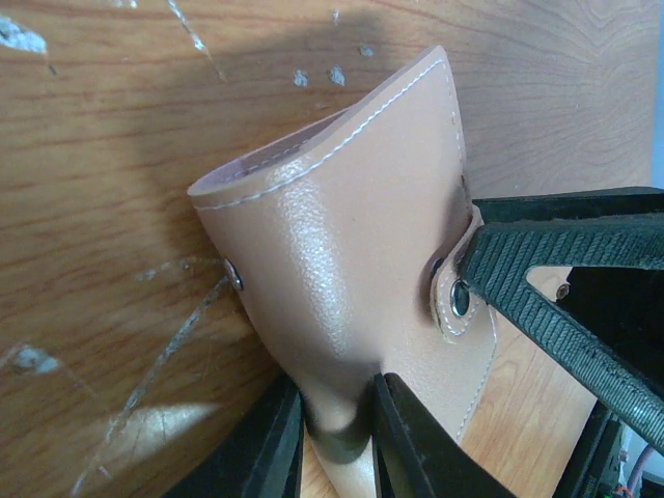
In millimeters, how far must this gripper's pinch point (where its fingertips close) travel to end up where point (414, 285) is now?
33

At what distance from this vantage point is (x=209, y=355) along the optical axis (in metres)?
0.082

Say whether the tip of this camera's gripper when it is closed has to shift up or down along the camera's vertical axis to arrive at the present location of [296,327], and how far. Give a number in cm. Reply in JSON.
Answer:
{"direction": "up", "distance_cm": 2.0}

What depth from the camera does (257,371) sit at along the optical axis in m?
0.091

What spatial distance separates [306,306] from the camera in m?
0.076

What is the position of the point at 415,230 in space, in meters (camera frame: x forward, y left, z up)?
(0.097, -0.021, 0.005)

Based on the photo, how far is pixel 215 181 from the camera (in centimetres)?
7.2

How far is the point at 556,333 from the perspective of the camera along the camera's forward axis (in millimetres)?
99

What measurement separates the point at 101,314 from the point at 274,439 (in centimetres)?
3.5

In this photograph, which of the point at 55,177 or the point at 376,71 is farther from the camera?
the point at 376,71

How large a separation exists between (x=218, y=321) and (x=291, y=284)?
0.020 m

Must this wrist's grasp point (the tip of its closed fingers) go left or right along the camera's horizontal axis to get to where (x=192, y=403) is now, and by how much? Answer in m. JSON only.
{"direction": "left", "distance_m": 0.028}

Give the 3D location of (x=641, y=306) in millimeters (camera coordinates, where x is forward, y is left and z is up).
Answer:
(130, -101, -18)

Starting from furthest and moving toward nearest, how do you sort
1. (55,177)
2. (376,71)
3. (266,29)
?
(376,71)
(266,29)
(55,177)

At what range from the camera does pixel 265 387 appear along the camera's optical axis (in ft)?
0.305

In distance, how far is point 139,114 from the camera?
6.8 cm

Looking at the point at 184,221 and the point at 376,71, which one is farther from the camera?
the point at 376,71

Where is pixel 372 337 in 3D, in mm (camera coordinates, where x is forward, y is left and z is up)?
(87, -9, -19)

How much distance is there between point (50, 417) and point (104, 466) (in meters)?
0.014

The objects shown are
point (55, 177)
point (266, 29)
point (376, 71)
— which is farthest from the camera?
point (376, 71)

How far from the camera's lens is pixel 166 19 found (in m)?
0.070

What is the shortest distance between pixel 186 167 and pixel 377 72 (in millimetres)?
62

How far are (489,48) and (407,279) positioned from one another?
0.108 m

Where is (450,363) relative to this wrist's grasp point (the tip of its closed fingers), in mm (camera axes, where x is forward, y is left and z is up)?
(22, -34, 2)

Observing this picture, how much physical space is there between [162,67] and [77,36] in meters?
0.013

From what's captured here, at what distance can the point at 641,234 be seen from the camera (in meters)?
0.090

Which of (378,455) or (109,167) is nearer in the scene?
(109,167)
